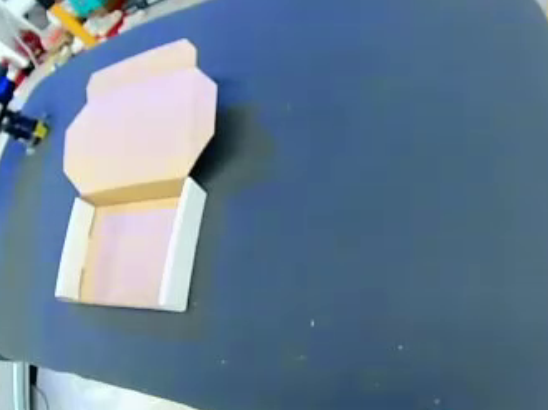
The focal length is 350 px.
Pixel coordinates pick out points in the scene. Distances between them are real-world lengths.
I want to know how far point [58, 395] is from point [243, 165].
162.9cm
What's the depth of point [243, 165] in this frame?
41.4cm
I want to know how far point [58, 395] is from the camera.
127.7cm
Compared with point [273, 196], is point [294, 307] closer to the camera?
yes
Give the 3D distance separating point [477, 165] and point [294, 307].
24.6cm
